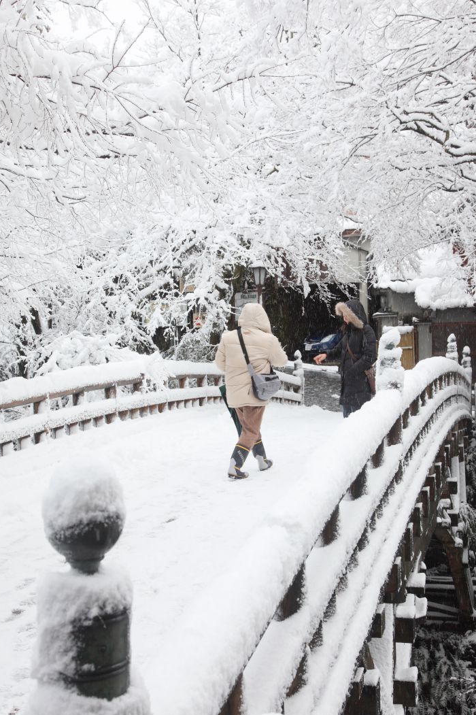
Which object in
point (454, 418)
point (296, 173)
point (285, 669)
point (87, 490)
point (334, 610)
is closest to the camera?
point (87, 490)

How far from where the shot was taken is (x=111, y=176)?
19.6 ft

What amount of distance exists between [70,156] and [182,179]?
0.99 m

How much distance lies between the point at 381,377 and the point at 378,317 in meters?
17.0

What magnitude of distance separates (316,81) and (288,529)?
28.3 ft

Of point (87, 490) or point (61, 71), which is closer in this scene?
point (87, 490)

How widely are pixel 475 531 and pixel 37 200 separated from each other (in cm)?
1315

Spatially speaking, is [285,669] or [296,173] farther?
[296,173]

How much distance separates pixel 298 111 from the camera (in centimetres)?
1065

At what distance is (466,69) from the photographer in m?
8.15

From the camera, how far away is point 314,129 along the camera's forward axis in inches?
366

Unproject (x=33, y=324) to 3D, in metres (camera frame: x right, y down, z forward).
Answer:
(-5.24, -0.86, 16.28)

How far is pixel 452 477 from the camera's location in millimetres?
13043

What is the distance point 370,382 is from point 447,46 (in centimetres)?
422

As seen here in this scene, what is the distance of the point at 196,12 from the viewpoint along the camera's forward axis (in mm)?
14320

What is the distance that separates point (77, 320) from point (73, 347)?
3905 millimetres

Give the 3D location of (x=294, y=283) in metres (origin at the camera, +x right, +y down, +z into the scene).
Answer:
(1.76, -2.30, 19.52)

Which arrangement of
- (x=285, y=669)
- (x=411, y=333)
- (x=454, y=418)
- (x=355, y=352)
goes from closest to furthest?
(x=285, y=669), (x=355, y=352), (x=454, y=418), (x=411, y=333)

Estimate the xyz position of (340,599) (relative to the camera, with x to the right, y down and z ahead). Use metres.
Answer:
(0.60, 1.42, 3.70)

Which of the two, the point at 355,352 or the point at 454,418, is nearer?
the point at 355,352

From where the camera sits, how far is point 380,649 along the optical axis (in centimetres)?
467

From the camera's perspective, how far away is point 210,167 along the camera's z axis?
709 centimetres

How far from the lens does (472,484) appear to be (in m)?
17.0
